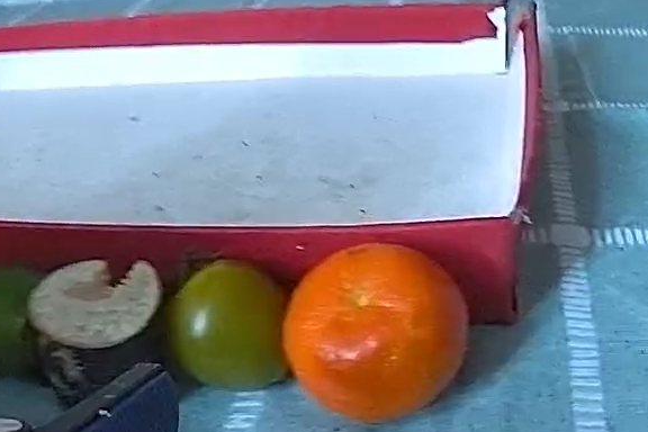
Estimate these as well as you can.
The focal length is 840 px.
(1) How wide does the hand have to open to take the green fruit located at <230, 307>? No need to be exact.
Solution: 0.03 m.
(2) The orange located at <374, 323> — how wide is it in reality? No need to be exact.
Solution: 0.04 m.
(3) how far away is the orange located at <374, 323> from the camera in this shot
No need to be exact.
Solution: 0.19 m.
